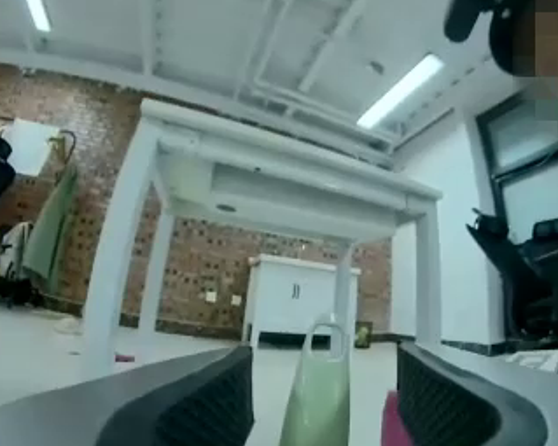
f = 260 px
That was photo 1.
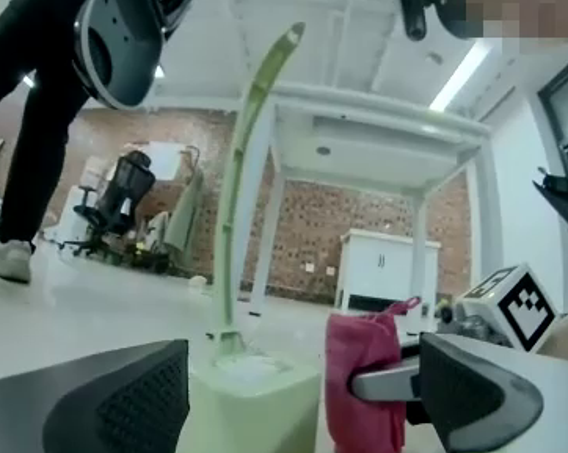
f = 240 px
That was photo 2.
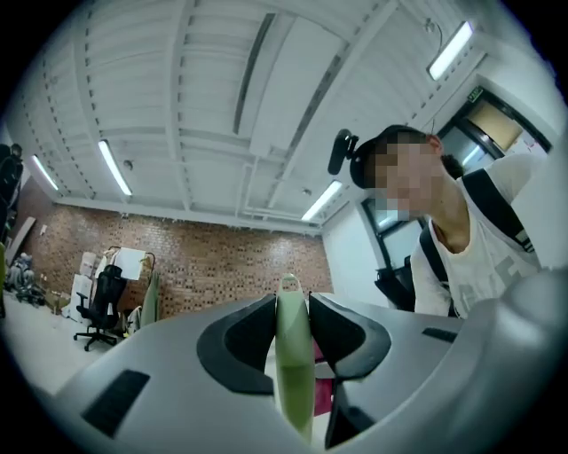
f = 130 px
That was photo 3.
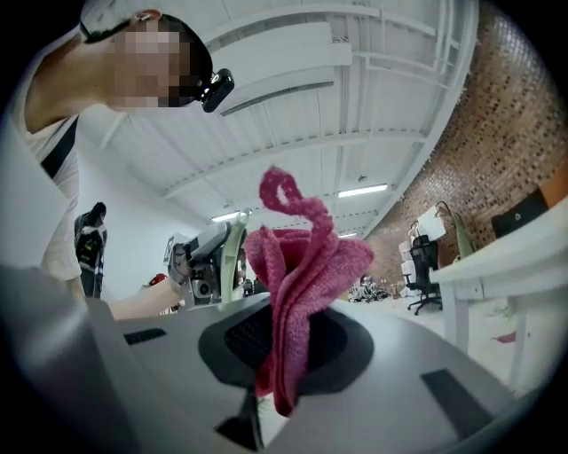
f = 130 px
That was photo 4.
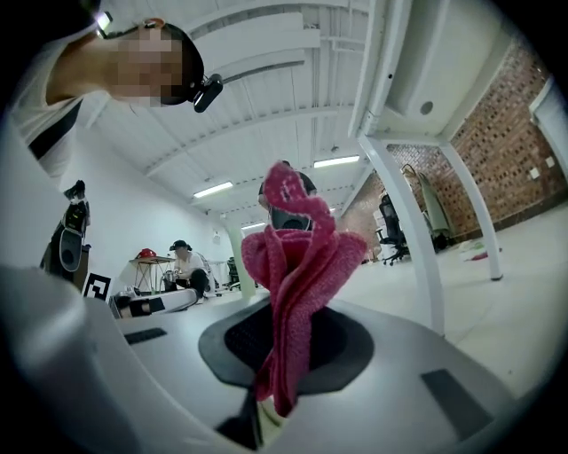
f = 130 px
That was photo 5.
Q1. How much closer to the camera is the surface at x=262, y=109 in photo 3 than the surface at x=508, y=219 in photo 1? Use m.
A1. 0.90 m

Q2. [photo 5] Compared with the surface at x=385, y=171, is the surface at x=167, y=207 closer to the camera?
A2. nope

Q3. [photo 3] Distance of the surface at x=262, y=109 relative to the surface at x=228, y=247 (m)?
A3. 2.44 m

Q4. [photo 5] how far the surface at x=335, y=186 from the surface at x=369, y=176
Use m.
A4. 1.32 m

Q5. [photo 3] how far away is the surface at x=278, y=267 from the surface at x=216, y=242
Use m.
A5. 1.42 m

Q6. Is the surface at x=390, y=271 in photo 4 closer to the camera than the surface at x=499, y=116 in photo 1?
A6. nope

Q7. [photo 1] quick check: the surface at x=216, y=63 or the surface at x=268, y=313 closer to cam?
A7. the surface at x=268, y=313

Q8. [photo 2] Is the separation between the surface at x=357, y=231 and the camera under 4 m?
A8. yep

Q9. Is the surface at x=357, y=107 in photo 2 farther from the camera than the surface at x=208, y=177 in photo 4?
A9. nope

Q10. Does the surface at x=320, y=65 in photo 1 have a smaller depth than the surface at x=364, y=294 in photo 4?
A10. yep

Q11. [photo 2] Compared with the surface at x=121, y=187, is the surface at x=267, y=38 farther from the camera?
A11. yep

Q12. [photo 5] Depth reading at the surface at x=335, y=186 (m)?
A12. 4.75 m

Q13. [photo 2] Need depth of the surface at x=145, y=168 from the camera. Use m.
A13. 2.24 m

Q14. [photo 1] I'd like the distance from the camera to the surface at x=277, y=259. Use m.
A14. 2.34 m

